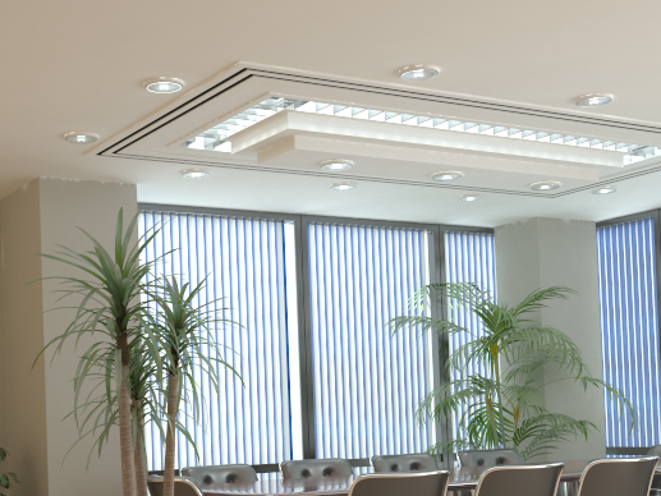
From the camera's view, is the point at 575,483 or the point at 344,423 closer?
the point at 575,483

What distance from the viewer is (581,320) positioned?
11329mm

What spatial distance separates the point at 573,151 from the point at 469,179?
0.75 m

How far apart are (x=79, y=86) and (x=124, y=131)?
3.17 ft

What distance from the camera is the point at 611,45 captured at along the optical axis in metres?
6.12

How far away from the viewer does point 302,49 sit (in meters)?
5.89

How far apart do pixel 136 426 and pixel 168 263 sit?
5396 mm

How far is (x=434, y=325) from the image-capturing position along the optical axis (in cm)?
1120

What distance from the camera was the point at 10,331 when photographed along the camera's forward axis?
348 inches

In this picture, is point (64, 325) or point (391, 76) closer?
point (391, 76)

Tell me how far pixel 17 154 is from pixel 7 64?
1921 millimetres

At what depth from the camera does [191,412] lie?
963 centimetres

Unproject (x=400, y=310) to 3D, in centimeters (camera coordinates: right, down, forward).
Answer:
(68, 61, 1108)

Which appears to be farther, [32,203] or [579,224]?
[579,224]

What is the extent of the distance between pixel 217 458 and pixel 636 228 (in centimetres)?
477

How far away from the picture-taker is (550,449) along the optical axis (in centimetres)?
1087

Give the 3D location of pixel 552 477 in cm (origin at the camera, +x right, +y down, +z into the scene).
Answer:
(133, 138, 675)

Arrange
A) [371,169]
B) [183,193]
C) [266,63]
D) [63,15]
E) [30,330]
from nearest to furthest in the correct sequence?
[63,15] < [266,63] < [371,169] < [30,330] < [183,193]

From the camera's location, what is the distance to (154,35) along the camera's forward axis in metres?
5.55

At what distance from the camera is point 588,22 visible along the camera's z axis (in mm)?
5750

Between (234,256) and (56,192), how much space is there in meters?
2.11

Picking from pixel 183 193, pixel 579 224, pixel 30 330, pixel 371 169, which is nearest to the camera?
pixel 371 169

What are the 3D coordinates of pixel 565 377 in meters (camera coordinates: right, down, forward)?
(2.29, 1.27, 11.11)
